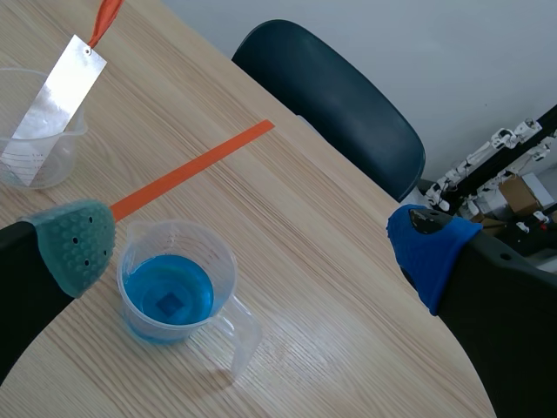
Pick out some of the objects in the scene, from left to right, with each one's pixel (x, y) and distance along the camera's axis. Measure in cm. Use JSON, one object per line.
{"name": "clear plastic measuring cup", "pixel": [40, 162], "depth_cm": 30.3}
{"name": "metal bookmark", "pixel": [78, 66], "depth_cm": 31.2}
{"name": "orange strip", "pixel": [123, 208], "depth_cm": 37.2}
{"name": "clear plastic measuring cup", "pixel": [194, 241], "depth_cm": 30.9}
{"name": "dark blue chair", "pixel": [309, 77], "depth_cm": 64.6}
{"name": "cardboard box", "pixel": [492, 227], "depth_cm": 188.9}
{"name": "cardboard box", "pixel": [521, 200], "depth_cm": 185.3}

